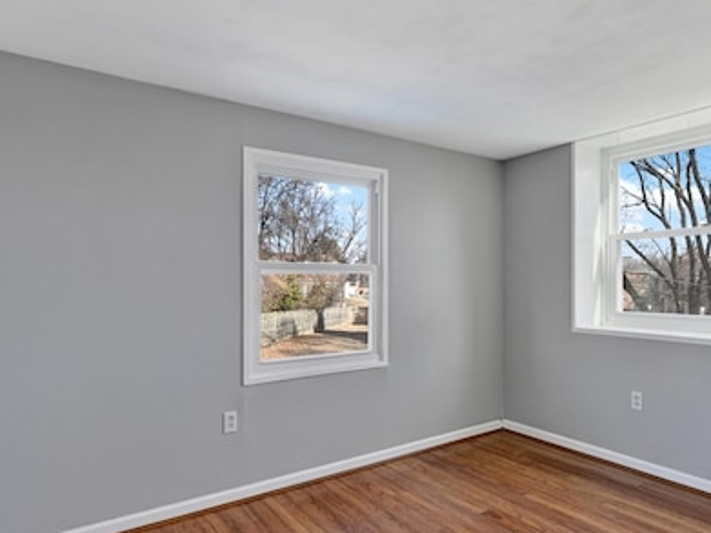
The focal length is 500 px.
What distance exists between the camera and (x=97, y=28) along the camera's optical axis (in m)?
2.16

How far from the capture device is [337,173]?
3.39 m

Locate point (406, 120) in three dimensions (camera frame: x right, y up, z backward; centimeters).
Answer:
(34, 94, -328)

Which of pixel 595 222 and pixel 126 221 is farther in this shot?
pixel 595 222

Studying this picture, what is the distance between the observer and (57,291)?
2458mm

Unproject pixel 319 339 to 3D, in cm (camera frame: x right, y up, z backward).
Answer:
(-23, -49, -335)

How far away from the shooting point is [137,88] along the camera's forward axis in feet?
8.85

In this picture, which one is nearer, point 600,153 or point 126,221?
point 126,221

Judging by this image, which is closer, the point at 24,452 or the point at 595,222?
the point at 24,452

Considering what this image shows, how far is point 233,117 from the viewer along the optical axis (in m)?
2.98

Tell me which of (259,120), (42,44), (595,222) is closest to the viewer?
(42,44)

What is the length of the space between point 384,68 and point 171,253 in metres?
1.46

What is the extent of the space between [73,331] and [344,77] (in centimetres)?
182

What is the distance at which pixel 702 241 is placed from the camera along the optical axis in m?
3.13

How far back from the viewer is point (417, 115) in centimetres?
317

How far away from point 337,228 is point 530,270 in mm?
1662

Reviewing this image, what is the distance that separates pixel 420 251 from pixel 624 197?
157 centimetres

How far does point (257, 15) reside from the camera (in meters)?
2.03

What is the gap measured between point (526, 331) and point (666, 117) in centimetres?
184

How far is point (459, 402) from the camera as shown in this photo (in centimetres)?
397

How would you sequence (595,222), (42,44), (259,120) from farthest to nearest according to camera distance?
(595,222)
(259,120)
(42,44)

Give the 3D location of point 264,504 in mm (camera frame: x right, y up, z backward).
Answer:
(-513, -1364, -2878)

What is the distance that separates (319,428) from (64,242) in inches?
70.8
